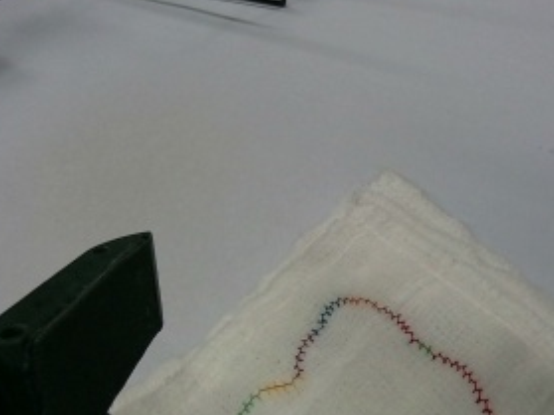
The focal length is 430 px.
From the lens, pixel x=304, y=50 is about 11.0 in away.
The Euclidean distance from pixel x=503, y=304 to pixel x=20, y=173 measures 11.2 in.
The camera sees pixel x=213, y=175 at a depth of 9.0 in.
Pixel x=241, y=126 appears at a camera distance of 9.8 in.
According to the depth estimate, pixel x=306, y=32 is 11.5 in from the camera.
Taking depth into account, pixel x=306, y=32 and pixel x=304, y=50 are 0.9 in apart.
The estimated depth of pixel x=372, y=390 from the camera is 5.2 in.
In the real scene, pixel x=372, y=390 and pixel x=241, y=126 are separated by 6.4 in, point to point.
